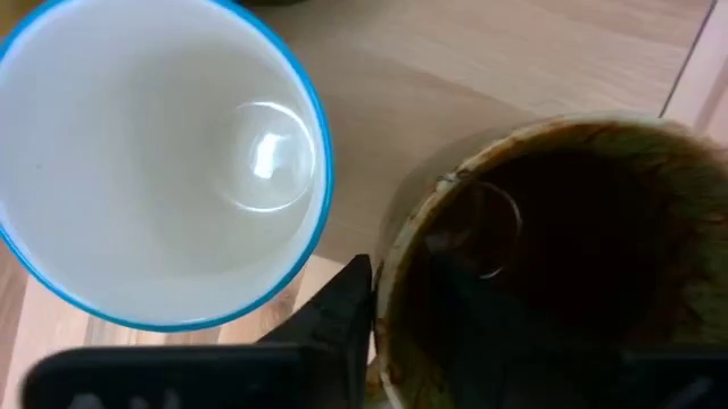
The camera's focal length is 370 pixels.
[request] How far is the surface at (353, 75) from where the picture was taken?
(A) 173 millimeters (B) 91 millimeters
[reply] (A)
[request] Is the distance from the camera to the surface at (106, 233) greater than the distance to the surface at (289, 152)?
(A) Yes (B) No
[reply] (B)
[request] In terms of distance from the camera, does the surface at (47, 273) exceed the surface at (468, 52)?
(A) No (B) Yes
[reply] (A)
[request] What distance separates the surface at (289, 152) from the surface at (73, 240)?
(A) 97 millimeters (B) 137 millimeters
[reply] (A)
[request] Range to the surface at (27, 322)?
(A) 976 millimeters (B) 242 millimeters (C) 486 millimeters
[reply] (B)
